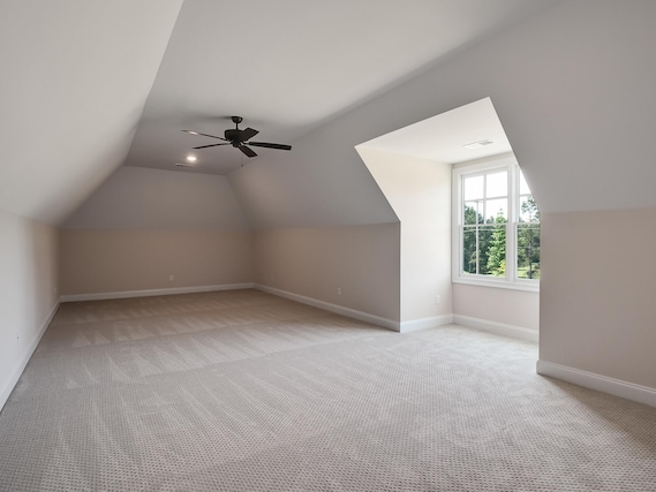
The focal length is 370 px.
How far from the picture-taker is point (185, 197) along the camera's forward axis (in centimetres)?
829

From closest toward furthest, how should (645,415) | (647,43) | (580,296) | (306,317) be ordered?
(647,43) < (645,415) < (580,296) < (306,317)

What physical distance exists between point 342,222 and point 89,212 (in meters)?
5.27

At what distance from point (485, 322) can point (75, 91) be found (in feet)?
16.7

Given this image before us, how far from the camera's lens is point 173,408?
2.95m

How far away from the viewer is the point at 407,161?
17.0 feet

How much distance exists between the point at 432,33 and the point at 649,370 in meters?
3.05

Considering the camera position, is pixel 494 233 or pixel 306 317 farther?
pixel 306 317

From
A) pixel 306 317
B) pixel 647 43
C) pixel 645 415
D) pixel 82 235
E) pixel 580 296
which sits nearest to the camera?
pixel 647 43

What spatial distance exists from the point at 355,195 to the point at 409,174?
2.73ft

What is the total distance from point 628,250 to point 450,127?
1.96 metres

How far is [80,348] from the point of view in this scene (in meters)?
4.54

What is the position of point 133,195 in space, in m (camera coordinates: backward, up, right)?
(-7.80, 1.04, -3.97)

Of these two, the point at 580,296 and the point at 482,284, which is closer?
the point at 580,296

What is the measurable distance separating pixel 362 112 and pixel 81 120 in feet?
8.53

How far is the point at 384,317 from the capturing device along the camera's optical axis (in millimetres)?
5440

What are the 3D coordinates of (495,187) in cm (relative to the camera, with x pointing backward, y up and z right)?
(-511, 81, 232)

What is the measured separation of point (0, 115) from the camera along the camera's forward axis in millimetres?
1861

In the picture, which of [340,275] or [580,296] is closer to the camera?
[580,296]

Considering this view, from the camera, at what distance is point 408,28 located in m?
2.56

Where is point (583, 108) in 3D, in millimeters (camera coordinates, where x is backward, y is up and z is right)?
(-2634, 985, 1840)

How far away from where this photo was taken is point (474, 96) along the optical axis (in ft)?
10.2

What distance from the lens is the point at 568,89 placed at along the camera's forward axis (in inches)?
102
